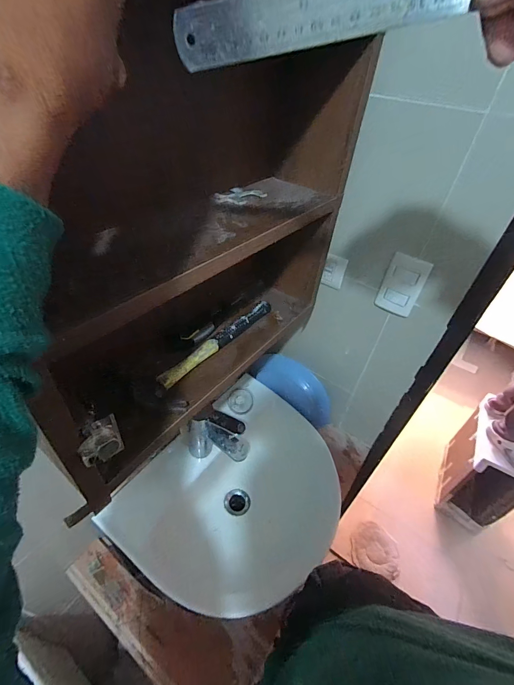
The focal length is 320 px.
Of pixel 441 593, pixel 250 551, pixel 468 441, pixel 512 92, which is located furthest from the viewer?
pixel 468 441

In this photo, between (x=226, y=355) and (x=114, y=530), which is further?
(x=114, y=530)

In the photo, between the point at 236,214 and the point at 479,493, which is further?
the point at 479,493

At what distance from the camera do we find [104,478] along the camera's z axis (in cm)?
34.7

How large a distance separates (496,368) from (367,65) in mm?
2182

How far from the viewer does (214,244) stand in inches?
13.69

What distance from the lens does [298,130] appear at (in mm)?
472

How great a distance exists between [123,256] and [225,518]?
0.62 meters

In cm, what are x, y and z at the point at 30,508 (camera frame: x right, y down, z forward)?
(-38.1, 27.9, 54.2)

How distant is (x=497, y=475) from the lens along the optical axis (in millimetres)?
1177

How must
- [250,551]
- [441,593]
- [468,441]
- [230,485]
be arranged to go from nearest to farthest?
1. [250,551]
2. [230,485]
3. [441,593]
4. [468,441]

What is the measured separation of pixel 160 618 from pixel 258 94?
0.85 meters

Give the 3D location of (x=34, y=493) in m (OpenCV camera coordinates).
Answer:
(-0.382, 0.260, 0.556)

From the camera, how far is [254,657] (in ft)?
1.80

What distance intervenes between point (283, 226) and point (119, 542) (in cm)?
58.8

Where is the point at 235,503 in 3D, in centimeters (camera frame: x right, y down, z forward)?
(-5.1, 37.9, 75.8)

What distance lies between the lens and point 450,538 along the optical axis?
1.28m

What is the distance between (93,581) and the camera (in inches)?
23.75

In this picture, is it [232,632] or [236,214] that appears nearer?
[236,214]

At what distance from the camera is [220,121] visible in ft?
1.45

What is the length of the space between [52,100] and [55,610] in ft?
2.78

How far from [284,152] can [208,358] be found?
33.5 centimetres

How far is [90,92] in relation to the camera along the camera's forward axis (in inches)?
4.61
